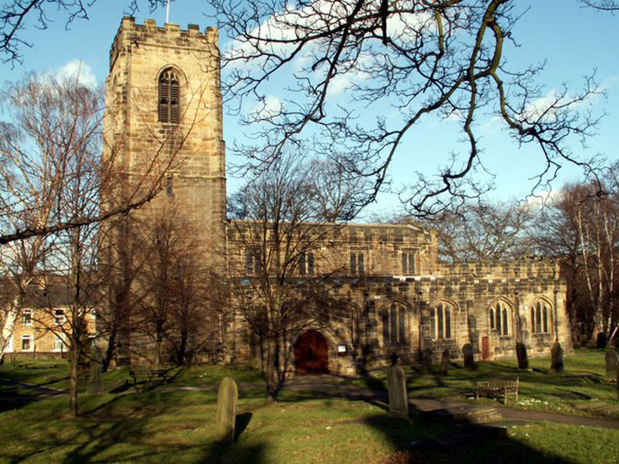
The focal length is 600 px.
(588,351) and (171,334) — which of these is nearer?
(171,334)

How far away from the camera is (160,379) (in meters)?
25.0

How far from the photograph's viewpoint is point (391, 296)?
31.5 meters

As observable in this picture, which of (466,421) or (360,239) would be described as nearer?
(466,421)

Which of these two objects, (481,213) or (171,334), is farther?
(171,334)

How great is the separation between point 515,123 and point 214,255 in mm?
26165

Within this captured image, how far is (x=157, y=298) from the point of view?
1085 inches

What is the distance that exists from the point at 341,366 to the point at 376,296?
4296 millimetres

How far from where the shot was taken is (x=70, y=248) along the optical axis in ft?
56.3

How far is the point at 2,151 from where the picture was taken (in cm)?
1616

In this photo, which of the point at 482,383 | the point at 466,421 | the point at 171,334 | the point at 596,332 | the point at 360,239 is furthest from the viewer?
the point at 596,332

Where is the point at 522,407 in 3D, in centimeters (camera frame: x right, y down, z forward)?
(599, 494, 1698)

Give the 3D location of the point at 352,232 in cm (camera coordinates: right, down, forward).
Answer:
(263, 5, 3675)

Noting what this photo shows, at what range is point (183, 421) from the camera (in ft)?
53.1

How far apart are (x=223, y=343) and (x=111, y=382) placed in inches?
267

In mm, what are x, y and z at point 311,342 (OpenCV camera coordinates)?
(118, 5265, 28734)

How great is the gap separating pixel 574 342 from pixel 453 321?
1707 cm

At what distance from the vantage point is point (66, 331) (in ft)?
56.3

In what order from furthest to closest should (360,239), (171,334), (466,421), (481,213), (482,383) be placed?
(360,239), (171,334), (482,383), (466,421), (481,213)

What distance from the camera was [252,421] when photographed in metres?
16.0

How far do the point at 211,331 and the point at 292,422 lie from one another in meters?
14.9

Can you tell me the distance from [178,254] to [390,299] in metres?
11.0

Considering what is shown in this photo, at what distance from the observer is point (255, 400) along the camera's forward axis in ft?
66.3
